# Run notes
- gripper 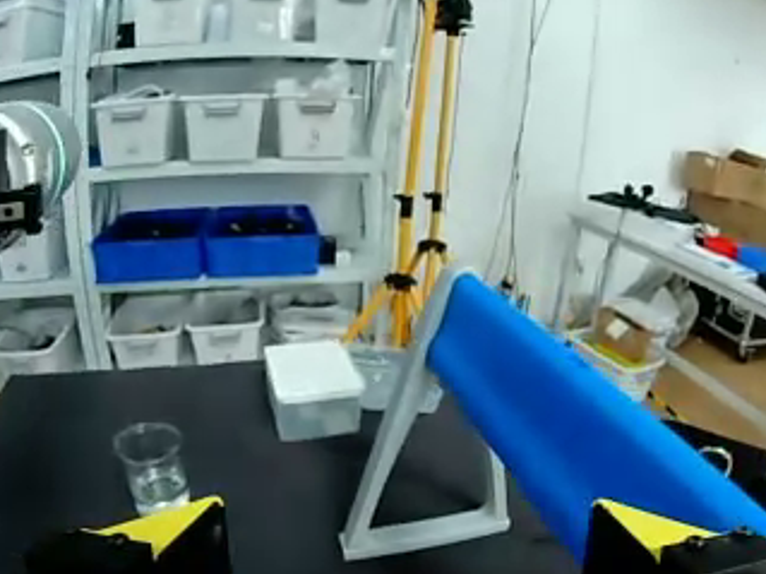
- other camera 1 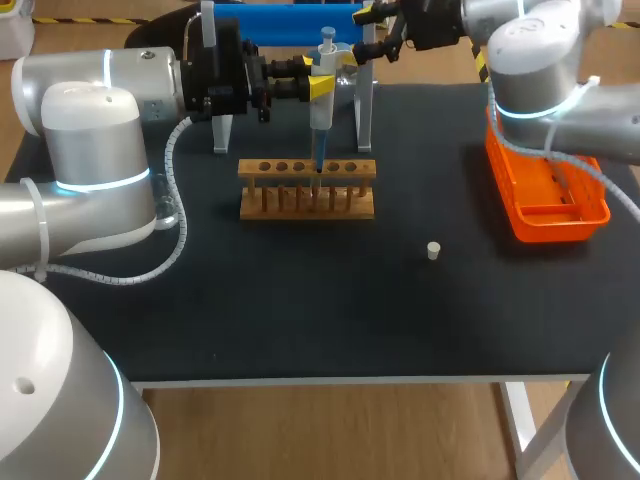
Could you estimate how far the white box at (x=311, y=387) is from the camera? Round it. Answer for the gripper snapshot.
58 cm.

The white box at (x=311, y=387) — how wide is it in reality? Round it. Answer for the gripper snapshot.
11 cm.

